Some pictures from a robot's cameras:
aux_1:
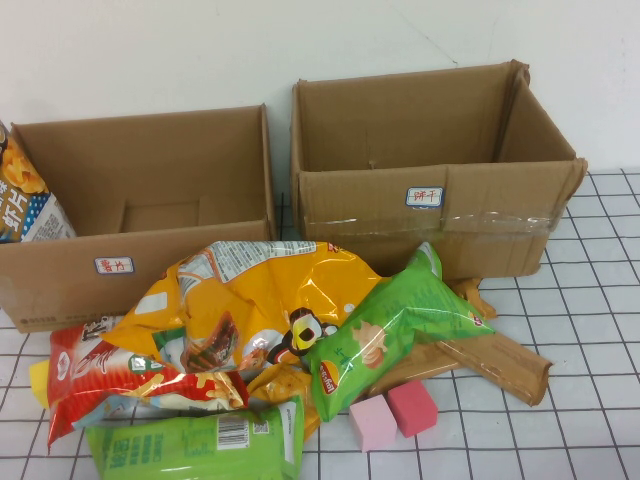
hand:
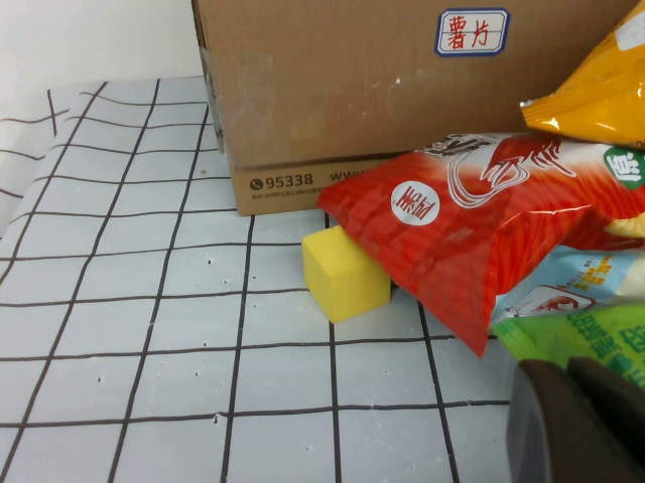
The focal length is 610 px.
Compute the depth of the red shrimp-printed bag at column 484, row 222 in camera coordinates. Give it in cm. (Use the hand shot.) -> ~23.4 cm
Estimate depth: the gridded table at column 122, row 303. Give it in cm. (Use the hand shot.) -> ~32.8 cm
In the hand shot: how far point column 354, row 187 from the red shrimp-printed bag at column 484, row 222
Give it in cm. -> ~9.6 cm
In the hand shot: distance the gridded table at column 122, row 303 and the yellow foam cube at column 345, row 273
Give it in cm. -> ~12.6 cm
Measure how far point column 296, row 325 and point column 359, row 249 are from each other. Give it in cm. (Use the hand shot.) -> ~5.1 cm
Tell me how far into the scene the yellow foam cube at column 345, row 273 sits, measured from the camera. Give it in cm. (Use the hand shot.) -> ~28.7 cm
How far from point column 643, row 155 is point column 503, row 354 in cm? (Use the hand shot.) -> ~10.6 cm
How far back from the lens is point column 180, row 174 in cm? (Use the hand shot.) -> ~42.9 cm
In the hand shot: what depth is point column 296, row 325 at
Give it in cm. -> ~30.8 cm
